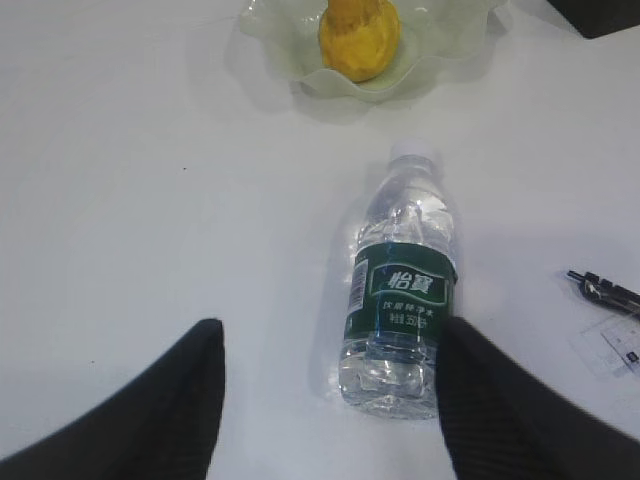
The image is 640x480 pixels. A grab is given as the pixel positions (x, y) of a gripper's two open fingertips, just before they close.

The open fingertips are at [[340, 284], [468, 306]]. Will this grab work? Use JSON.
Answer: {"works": true}

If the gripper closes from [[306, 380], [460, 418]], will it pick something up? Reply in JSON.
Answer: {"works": false, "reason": "off_balance"}

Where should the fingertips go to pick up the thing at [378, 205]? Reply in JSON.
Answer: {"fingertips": [[340, 255], [476, 268]]}

